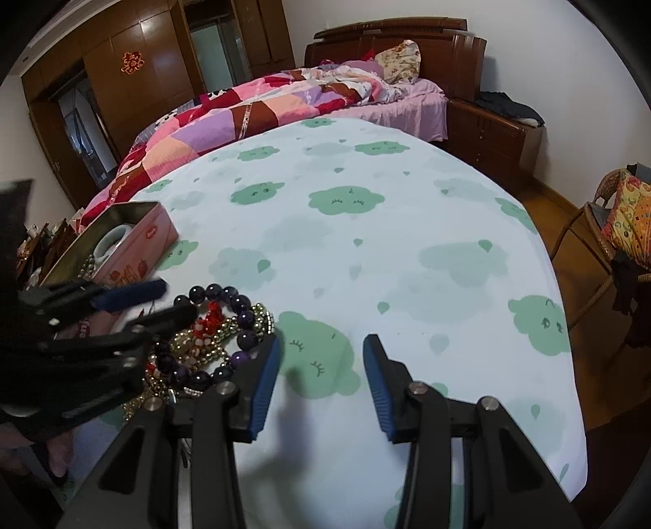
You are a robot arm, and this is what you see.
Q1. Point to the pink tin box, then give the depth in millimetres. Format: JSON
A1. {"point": [138, 252], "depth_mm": 200}

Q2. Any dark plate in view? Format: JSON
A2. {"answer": false}

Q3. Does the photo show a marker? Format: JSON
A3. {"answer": false}

